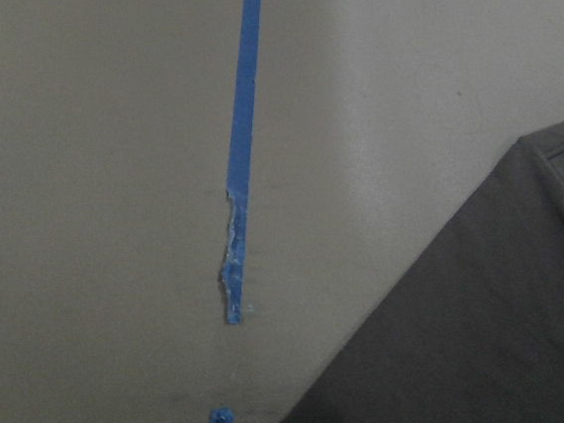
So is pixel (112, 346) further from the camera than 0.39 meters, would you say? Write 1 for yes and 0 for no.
0

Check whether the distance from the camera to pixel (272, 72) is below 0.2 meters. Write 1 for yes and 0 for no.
0

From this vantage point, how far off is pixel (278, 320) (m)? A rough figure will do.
0.18 meters

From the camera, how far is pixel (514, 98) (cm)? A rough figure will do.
27 centimeters

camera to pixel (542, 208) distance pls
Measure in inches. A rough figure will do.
9 inches

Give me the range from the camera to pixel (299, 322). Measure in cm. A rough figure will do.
18 centimeters

